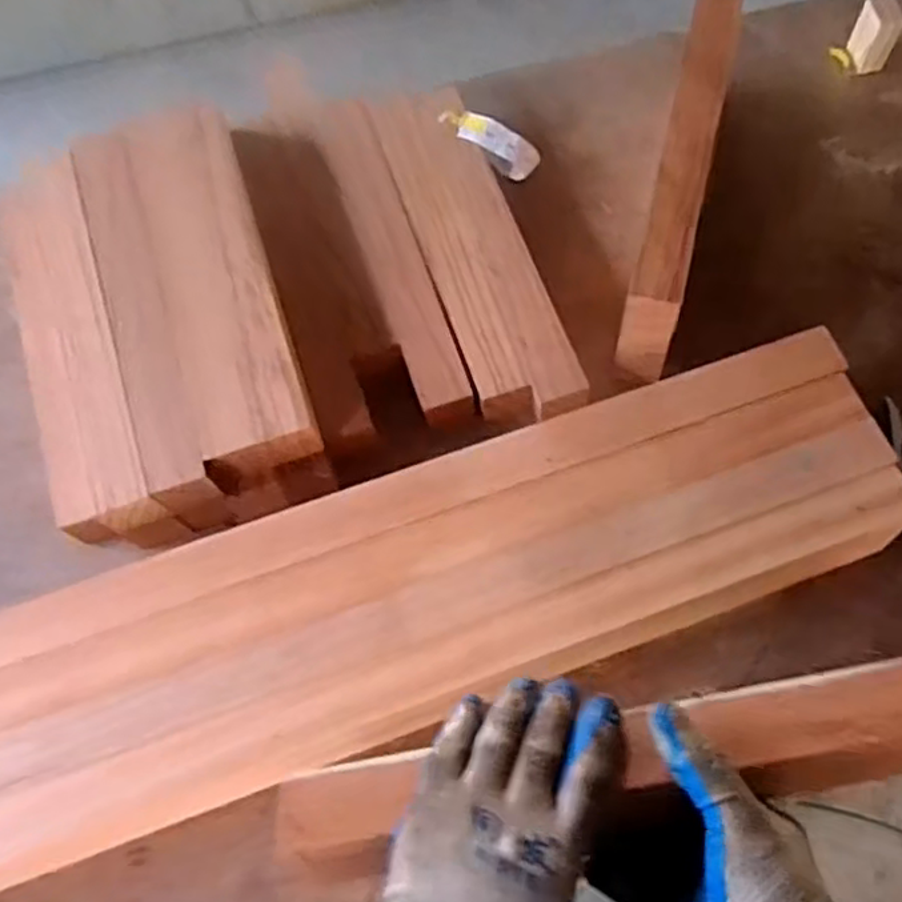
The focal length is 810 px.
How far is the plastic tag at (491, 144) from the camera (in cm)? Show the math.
Edges: (446, 113), (525, 180)
Real size ≈ 10.8 cm
Apparent size = √((525 - 446)² + (180 - 113)²) = 104 px
Distance = focal length · real size / apparent size = 810 · 10.8 / 104 = 84.1 cm
